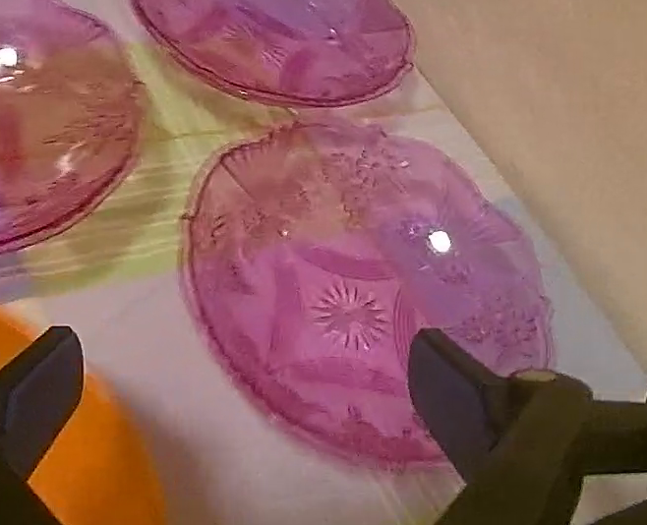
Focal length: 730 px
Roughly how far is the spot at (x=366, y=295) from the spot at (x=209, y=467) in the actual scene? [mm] 126
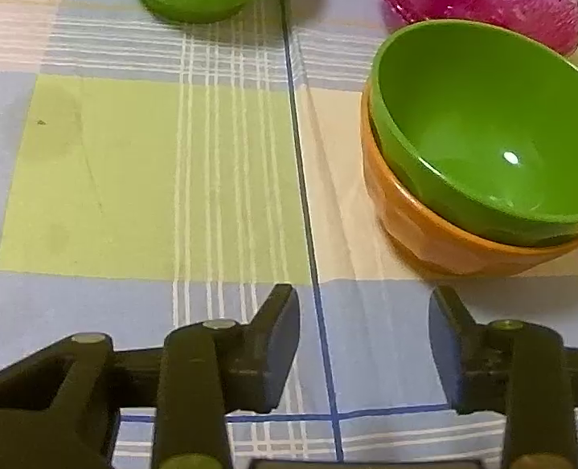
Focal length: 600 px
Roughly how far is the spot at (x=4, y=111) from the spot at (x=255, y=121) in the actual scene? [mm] 170
